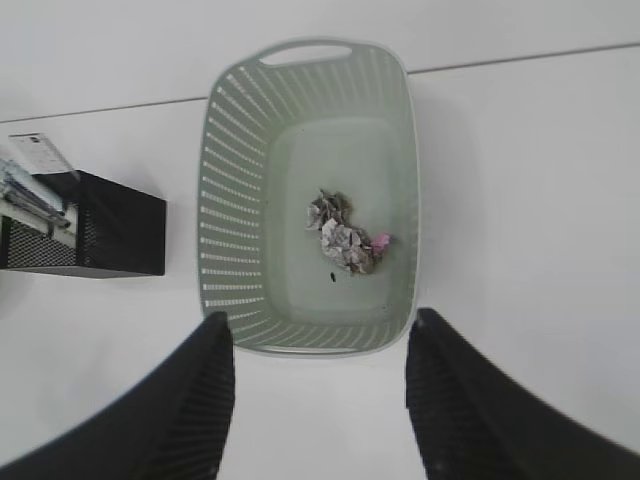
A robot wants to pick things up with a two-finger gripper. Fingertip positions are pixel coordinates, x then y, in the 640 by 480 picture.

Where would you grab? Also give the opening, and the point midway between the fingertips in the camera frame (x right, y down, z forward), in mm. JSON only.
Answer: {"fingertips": [[302, 235], [402, 239]], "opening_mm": 85, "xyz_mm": [24, 14, 403]}

